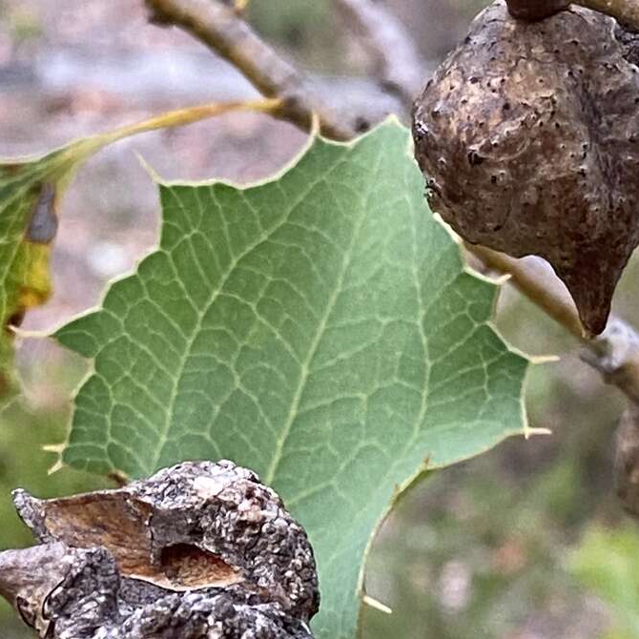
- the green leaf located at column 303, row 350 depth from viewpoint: 21.3 cm.
